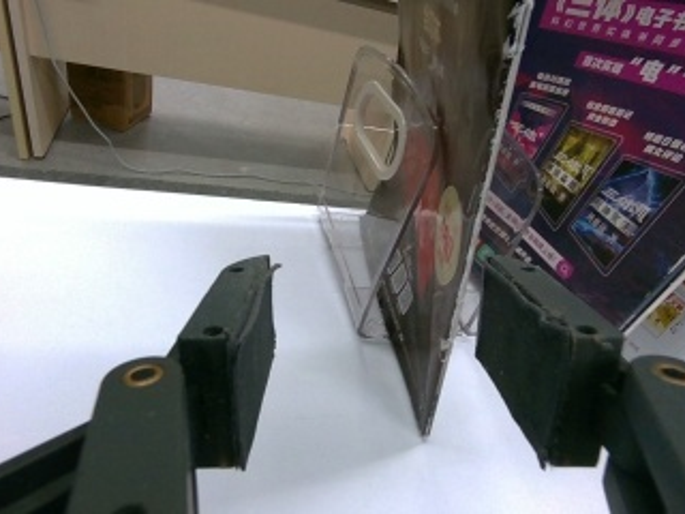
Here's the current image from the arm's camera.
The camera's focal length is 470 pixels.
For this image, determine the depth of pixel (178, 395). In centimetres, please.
It's roughly 6.3 centimetres from the lens.
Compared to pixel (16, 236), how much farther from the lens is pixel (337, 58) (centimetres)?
Looks like 117.8 centimetres.
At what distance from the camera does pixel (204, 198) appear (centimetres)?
Around 38.2 centimetres.
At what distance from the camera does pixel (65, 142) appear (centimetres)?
Close to 157.3 centimetres.
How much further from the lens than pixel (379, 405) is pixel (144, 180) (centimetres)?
About 126.2 centimetres further away.
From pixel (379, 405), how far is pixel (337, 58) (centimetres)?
About 140.3 centimetres.
